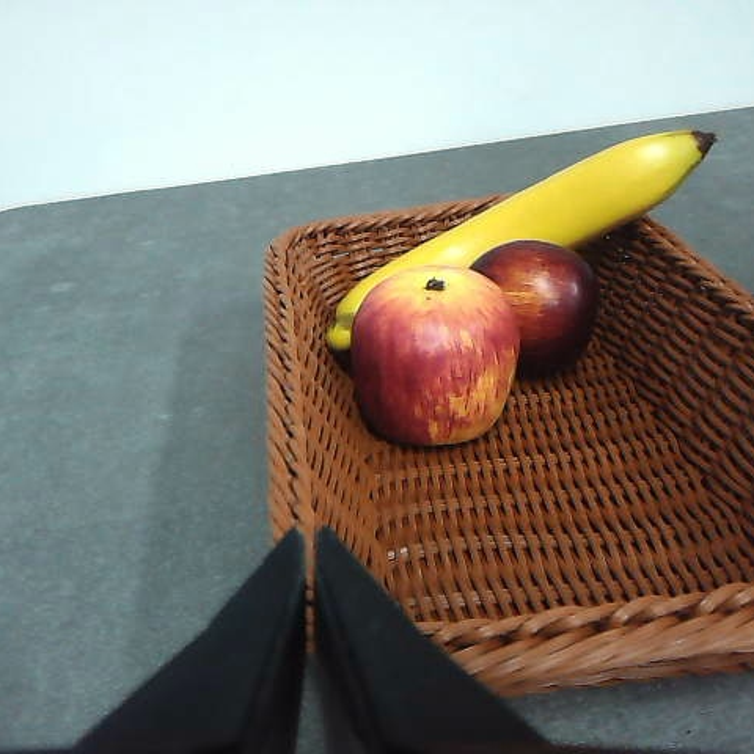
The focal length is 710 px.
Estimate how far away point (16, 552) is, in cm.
29.4
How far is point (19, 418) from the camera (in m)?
0.376
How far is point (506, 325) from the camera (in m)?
0.283
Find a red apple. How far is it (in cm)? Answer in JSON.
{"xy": [435, 330], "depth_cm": 27.1}
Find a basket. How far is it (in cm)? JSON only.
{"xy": [607, 541], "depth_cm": 25.5}
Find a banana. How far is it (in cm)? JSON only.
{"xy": [607, 189], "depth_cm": 33.6}
